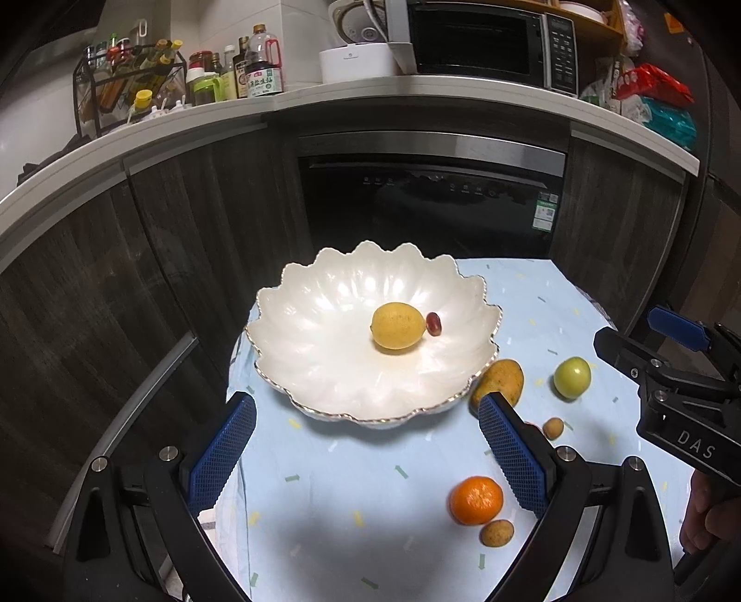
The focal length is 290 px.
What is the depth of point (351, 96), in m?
0.431
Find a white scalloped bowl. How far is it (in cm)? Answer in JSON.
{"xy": [324, 371], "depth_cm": 31.9}
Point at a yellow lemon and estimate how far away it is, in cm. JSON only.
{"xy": [397, 325], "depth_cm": 32.0}
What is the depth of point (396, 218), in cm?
61.3
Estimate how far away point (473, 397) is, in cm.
26.9
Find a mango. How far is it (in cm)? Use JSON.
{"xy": [500, 381], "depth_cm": 26.5}
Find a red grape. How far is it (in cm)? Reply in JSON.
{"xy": [433, 323], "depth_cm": 35.1}
